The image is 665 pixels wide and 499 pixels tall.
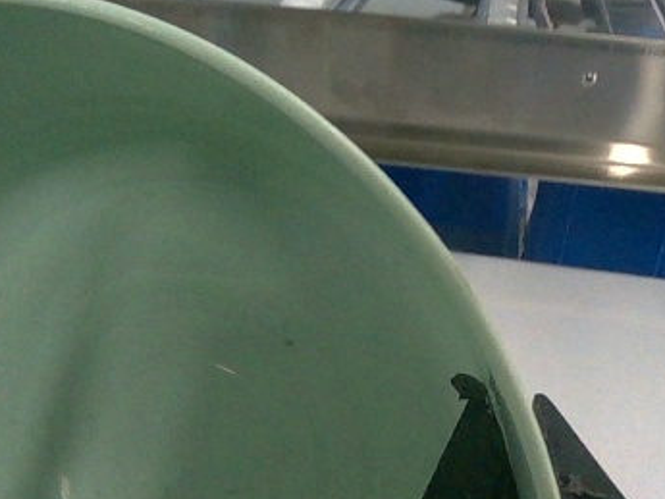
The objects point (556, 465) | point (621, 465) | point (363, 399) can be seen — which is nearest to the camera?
point (556, 465)

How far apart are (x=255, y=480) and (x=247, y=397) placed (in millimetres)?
13

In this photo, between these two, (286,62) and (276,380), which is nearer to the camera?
(276,380)

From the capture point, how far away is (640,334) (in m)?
0.509

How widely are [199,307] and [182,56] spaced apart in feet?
0.177

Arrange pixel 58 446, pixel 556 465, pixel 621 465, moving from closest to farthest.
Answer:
pixel 556 465 → pixel 58 446 → pixel 621 465

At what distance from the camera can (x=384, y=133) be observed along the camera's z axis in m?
0.516

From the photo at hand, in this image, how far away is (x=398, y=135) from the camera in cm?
51.5

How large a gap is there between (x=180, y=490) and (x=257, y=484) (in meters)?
0.013

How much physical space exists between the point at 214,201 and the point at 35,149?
0.078ft

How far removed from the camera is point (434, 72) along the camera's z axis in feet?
1.572

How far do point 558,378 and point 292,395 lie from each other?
403mm

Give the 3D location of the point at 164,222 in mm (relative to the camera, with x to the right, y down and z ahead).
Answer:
(-22, -4, 109)

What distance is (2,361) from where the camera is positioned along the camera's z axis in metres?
0.126

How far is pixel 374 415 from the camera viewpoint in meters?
0.099

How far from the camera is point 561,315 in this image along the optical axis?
20.67 inches

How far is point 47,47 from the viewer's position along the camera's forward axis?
80 millimetres

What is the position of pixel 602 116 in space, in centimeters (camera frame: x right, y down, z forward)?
(17.2, -8.5, 47.0)

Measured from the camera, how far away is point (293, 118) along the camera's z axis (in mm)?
77

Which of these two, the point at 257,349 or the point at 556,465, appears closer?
the point at 556,465

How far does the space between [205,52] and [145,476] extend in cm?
7.9

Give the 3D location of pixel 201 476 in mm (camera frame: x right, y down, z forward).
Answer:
(-19, 35, 121)

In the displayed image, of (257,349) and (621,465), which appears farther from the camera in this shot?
(621,465)
